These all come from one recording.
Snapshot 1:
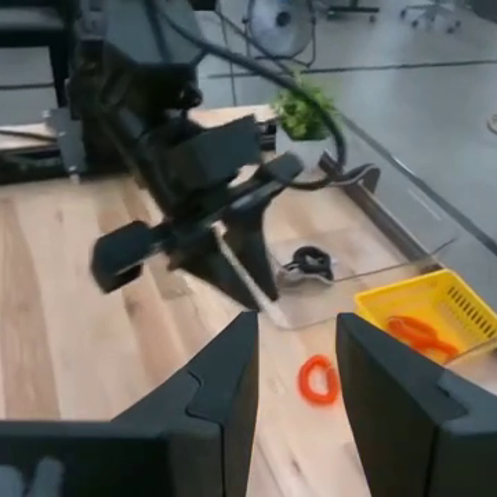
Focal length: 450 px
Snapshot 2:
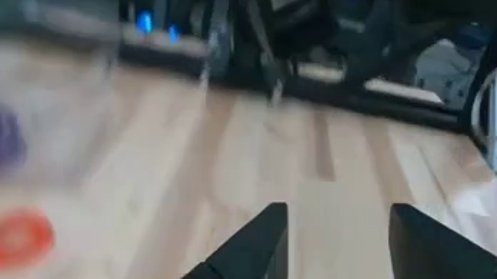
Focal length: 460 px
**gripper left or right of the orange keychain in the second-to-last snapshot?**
left

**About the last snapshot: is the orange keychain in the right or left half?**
left

